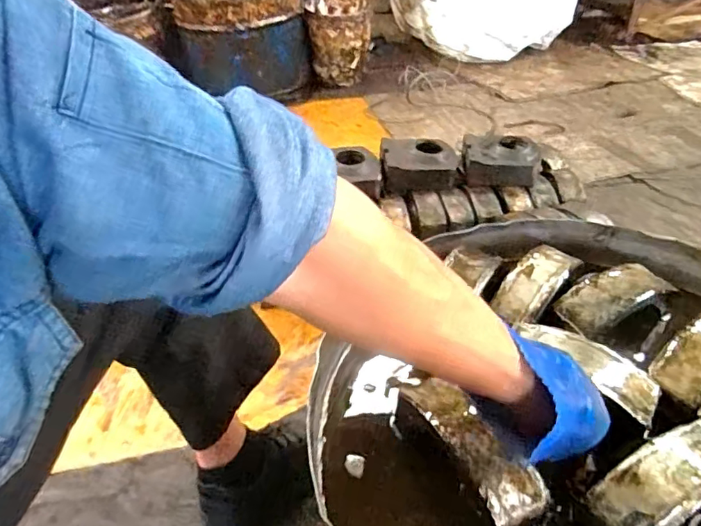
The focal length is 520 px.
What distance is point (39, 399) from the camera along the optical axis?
29.0cm

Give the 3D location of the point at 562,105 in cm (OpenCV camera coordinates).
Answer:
(95.5, -70.8, 229.3)

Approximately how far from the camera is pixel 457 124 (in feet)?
7.051

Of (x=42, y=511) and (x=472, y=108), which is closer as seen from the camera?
(x=42, y=511)

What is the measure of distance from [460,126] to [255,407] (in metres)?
1.538

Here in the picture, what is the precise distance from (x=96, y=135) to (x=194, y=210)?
5.5 cm

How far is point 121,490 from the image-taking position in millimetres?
900

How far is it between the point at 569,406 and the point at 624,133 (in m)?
1.913

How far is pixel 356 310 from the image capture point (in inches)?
13.47

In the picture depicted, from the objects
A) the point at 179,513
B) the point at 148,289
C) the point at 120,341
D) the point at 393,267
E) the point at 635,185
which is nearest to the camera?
the point at 148,289

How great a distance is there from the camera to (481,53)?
8.818ft

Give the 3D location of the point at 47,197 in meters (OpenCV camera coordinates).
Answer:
(-0.129, -0.028, 0.230)

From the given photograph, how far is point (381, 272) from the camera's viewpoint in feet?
1.071

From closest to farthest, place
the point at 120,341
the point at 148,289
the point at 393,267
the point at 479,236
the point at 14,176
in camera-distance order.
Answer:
the point at 14,176 < the point at 148,289 < the point at 393,267 < the point at 120,341 < the point at 479,236

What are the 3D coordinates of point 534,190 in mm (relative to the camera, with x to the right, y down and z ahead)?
(459, -182, 1279)

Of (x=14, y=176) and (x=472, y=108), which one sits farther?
(x=472, y=108)

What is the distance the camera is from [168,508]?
86.8cm

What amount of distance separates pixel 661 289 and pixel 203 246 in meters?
0.583

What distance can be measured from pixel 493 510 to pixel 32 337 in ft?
1.181

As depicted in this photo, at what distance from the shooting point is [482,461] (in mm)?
457

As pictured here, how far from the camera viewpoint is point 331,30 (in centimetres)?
234.7

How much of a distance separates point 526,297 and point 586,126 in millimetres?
1694

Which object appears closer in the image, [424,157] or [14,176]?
[14,176]
